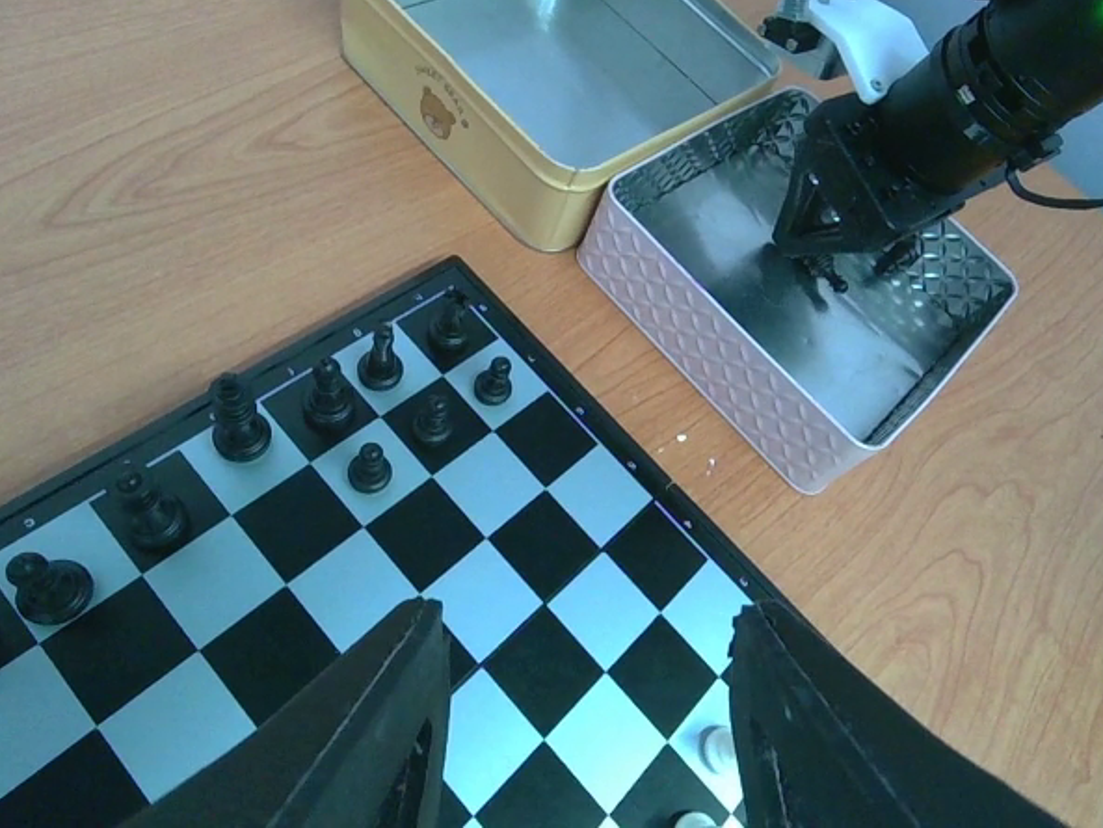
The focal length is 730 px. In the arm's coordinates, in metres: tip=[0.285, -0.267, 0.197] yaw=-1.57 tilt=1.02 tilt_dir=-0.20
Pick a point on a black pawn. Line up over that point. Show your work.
Black pawn: at (56, 587)
Where the gripper would land: (438, 756)
Offset right in the image ~ -0.121 m
Offset up in the image ~ 0.041 m
Image right, in the arm's axes = (cos(yaw), sin(yaw)) = (cos(-1.57), sin(-1.57)) = (0.001, -1.000)
Image up, in the arm's axes = (-sin(yaw), cos(yaw)) = (1.000, 0.001)
Move = offset right * image right + offset up * image up = -0.121 * (0.001, -1.000) + 0.041 * (1.000, 0.001) = (0.041, 0.121) m
New position = tip + move = (0.285, -0.267) + (0.041, 0.121) = (0.326, -0.146) m
Length of the move = sqrt(0.041**2 + 0.121**2) = 0.128 m
Lined up to begin with (within 0.02 m)? 0.128 >= 0.02, so no
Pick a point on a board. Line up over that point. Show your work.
Board: at (590, 590)
Where the gripper would land: (438, 756)
Offset right in the image ~ 0.050 m
Offset up in the image ~ 0.057 m
Image right, in the arm's axes = (cos(yaw), sin(yaw)) = (cos(-1.57), sin(-1.57)) = (0.001, -1.000)
Image up, in the arm's axes = (-sin(yaw), cos(yaw)) = (1.000, 0.001)
Move = offset right * image right + offset up * image up = 0.050 * (0.001, -1.000) + 0.057 * (1.000, 0.001) = (0.057, -0.050) m
New position = tip + move = (0.285, -0.267) + (0.057, -0.050) = (0.342, -0.317) m
Length of the move = sqrt(0.057**2 + (-0.050)**2) = 0.076 m
Lined up to begin with (within 0.02 m)? 0.076 >= 0.02, so no
